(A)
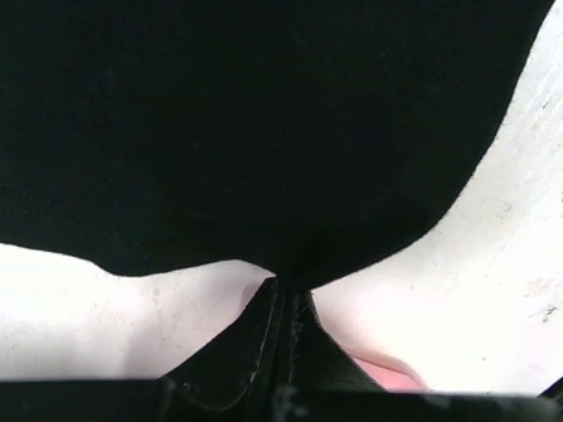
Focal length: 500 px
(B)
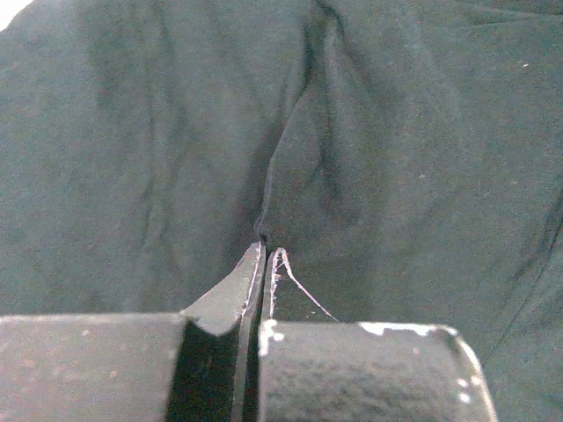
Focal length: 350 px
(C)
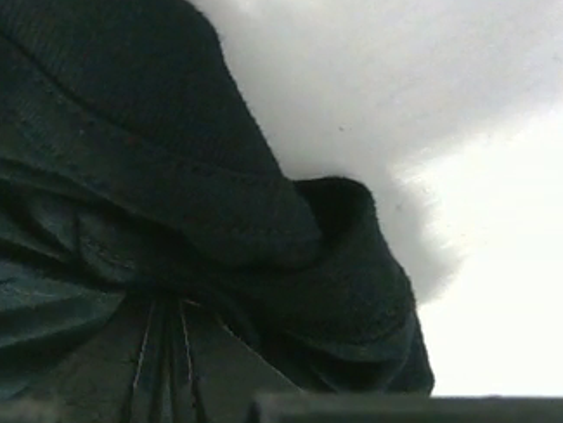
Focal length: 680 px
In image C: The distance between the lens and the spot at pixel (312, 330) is thirteen centimetres.
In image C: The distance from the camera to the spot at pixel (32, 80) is eight centimetres.
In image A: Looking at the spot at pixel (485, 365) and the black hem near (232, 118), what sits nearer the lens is the black hem near (232, 118).
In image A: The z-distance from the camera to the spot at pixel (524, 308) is seventeen centimetres.
